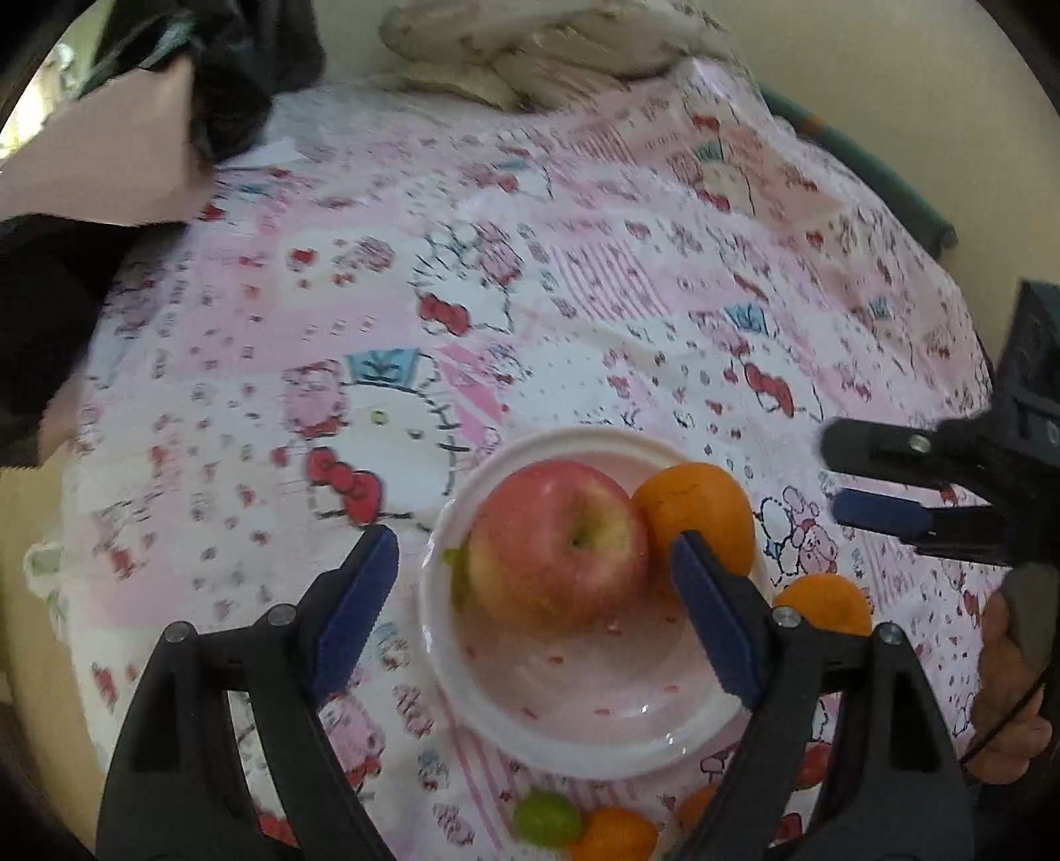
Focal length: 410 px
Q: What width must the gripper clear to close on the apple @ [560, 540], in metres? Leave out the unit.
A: 0.083
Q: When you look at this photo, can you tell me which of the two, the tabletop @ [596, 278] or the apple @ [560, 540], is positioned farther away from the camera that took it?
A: tabletop
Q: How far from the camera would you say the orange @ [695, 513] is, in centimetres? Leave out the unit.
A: 18.1
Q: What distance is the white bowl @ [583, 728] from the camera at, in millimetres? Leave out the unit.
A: 166
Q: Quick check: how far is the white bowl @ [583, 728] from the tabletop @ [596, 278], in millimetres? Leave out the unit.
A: 346
